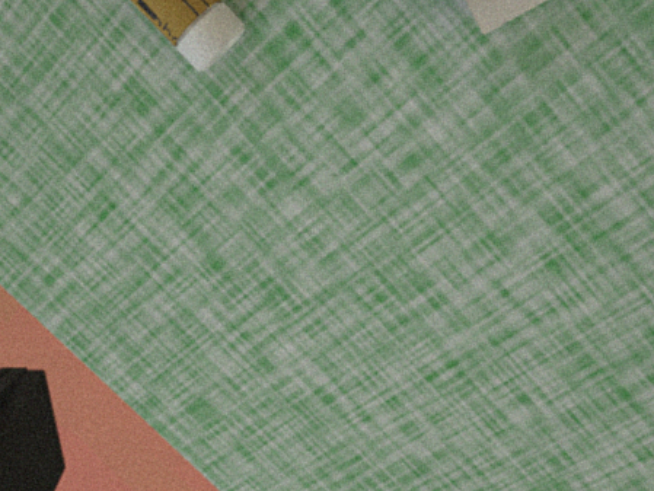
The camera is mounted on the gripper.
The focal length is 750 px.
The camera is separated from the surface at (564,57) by 0.172 metres.
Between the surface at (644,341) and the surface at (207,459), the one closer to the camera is the surface at (644,341).
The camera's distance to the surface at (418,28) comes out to 0.176 metres.
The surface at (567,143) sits 0.180 metres from the camera.
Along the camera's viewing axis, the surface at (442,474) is 0.234 metres out.
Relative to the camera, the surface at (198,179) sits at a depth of 0.207 metres.
